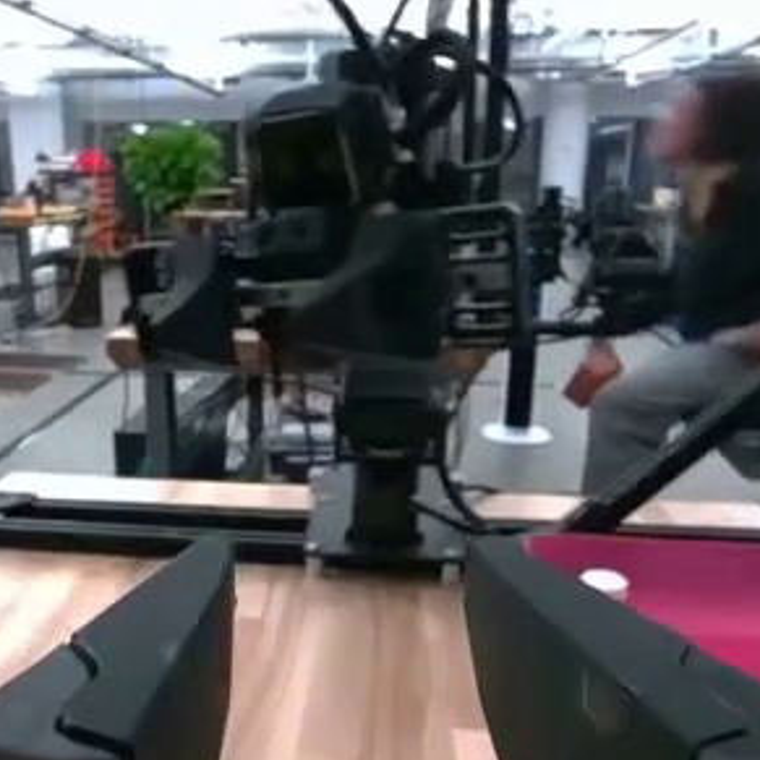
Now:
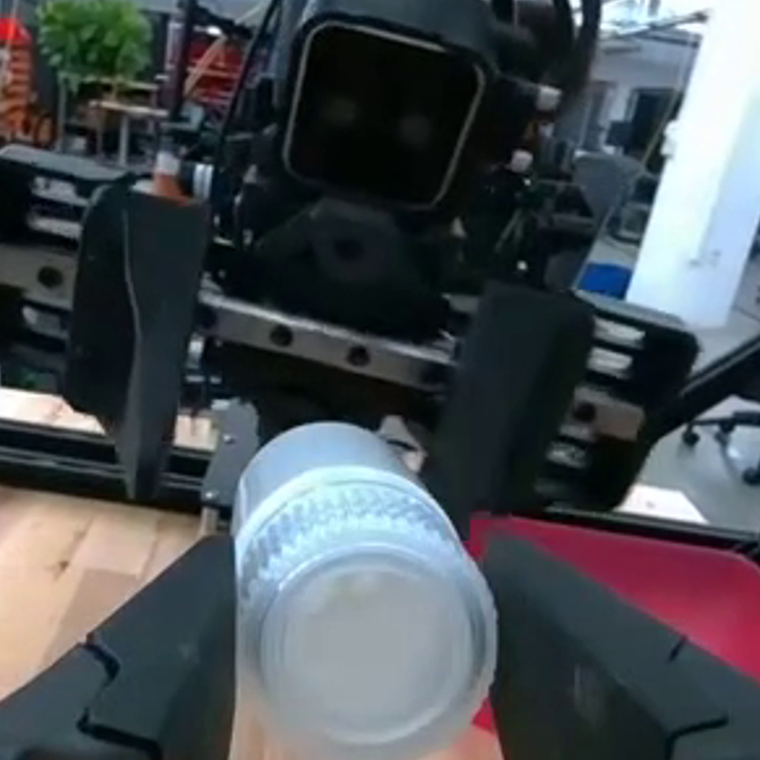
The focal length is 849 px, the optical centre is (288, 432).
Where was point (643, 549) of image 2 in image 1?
[705, 554]
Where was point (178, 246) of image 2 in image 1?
moved
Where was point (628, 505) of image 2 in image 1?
[705, 519]
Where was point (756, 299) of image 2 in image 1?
out of view
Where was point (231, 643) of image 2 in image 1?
on the gripper
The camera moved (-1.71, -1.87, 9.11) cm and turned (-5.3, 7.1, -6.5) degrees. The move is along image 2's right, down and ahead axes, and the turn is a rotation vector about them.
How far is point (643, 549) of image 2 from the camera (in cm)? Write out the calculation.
In image 1: (705, 554)
Lens distortion: small
With the camera's turn undone = (705, 554) rotated by (5.3, -7.1, 6.5) degrees = (567, 508)
Disparity in x = 567 - 643 = -76 px
Pixels from centre = 567 - 288 = 279 px
Depth = (focal length × move right - pixels from centre × move ahead) / disparity = (849 × (-1.71) - 279 × 9.11) / (-76) = (-1451.79 - 2541.69) / (-76) = -3993.48 / (-76) = 52.5 cm
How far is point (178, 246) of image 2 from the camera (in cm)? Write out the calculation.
In image 1: it moved, so can't triangulate
Depth ≈ 16.7 cm
